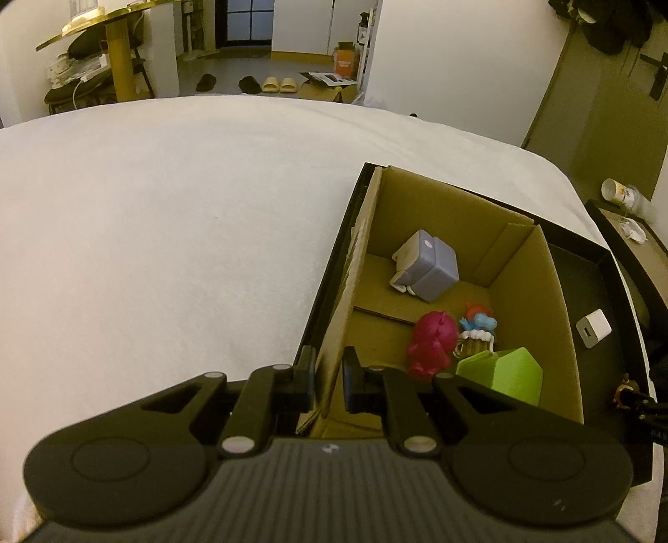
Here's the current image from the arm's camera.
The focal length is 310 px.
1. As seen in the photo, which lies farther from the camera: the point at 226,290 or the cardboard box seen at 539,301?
point at 226,290
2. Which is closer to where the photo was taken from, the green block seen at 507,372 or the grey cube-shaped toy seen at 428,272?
green block
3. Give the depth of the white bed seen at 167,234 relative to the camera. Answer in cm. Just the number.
29.9
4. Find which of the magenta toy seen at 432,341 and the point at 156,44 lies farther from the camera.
point at 156,44
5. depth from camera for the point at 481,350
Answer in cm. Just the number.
22.6
